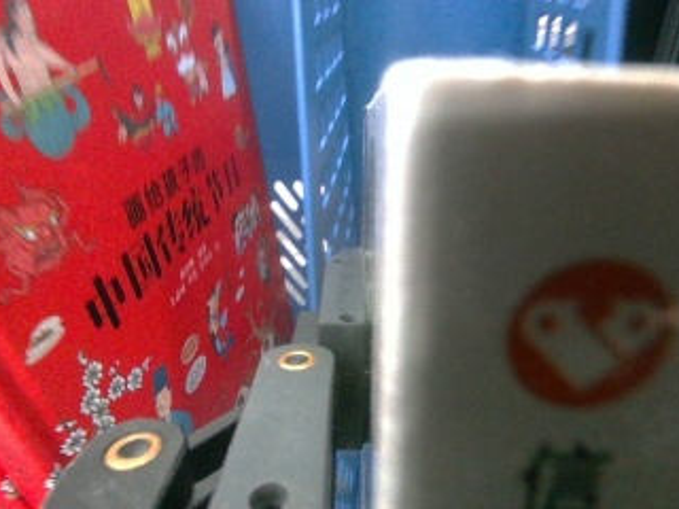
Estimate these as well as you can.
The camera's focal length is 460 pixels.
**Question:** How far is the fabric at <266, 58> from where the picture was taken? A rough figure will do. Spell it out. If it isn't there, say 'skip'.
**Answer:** skip

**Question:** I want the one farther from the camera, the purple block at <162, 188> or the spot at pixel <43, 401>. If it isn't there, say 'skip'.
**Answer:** skip

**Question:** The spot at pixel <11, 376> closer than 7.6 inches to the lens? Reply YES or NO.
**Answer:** YES

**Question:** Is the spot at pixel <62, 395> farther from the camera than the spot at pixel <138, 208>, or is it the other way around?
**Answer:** the spot at pixel <138, 208>

